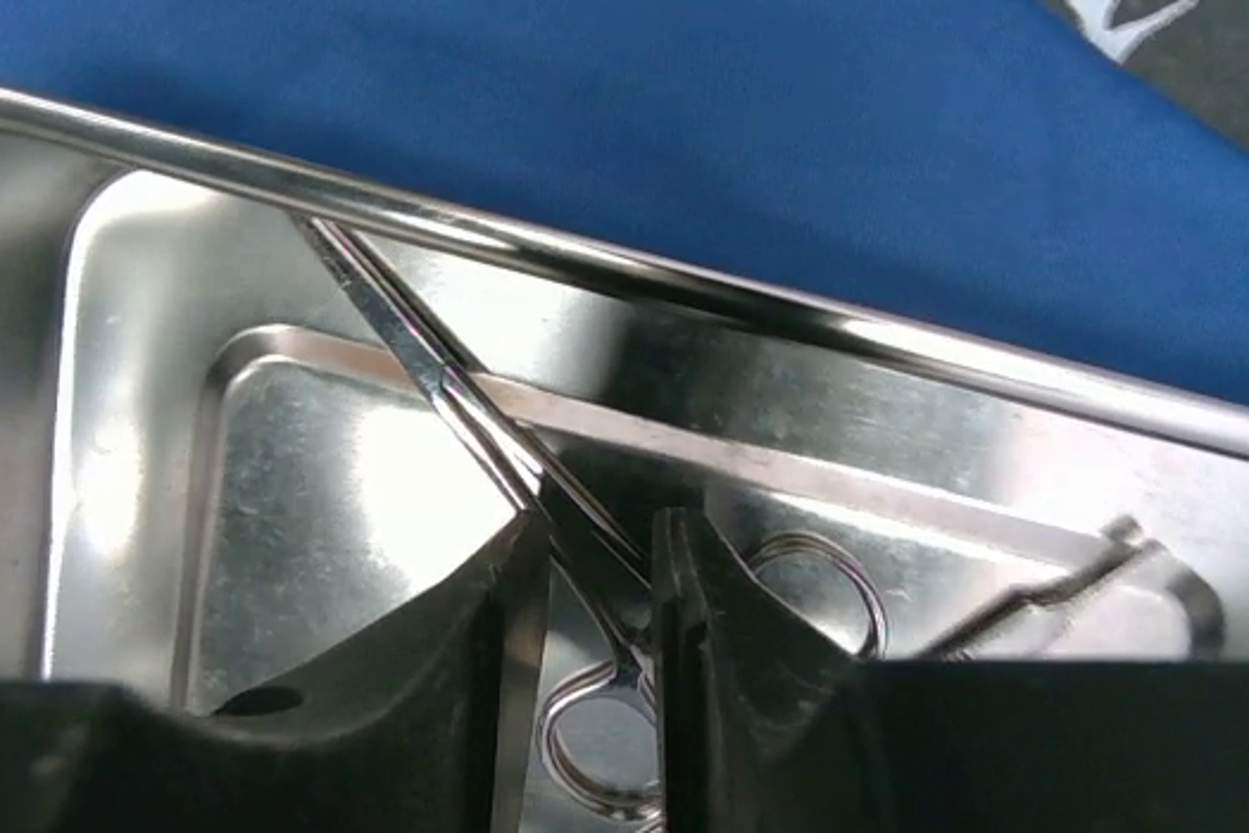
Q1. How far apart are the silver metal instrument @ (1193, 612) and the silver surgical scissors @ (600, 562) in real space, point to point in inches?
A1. Approximately 3.8 inches.

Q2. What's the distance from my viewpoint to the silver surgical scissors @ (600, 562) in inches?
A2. The depth is 6.1 inches.

